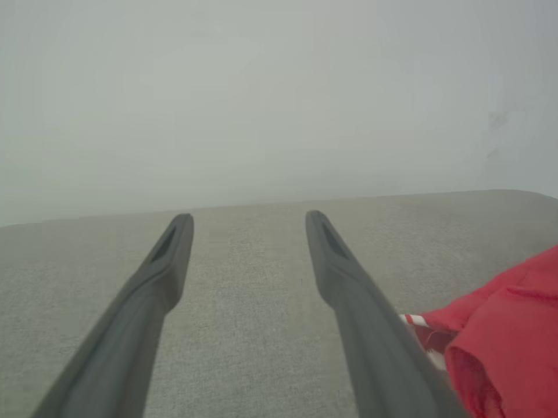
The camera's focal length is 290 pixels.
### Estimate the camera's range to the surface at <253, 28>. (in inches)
From where the picture was taken, the surface at <253, 28> is about 18.7 in away.

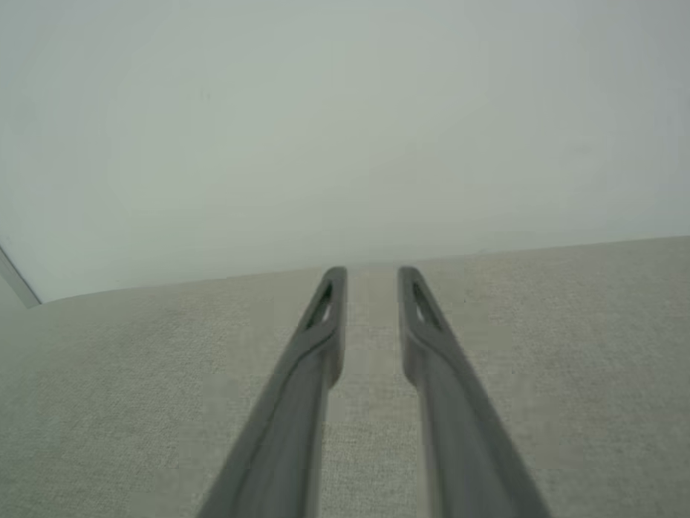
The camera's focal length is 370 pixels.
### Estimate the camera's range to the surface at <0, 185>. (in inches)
From where the picture was taken, the surface at <0, 185> is about 30.3 in away.

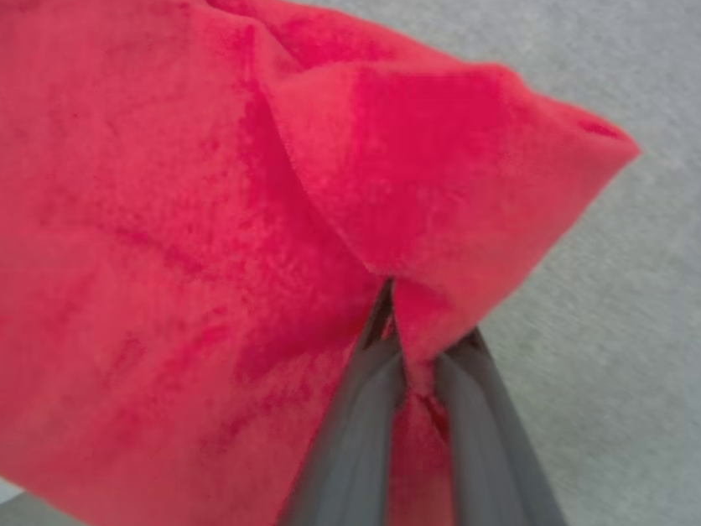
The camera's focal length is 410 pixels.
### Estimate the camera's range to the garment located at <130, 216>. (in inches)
From where the picture was taken, the garment located at <130, 216> is about 5.3 in away.

